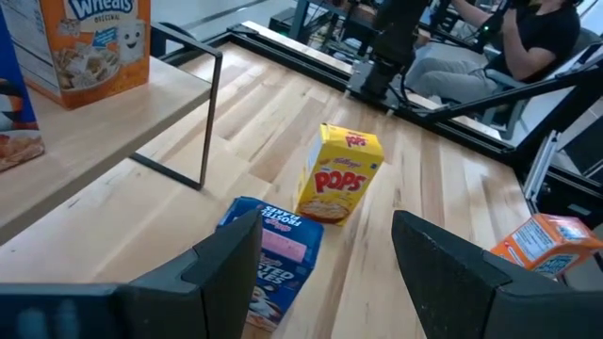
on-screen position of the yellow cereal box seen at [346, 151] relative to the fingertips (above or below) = Above
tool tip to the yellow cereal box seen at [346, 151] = 8.9 inches
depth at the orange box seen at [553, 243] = 12.8 inches
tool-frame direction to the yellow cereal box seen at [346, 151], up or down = Down
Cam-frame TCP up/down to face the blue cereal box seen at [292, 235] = Down
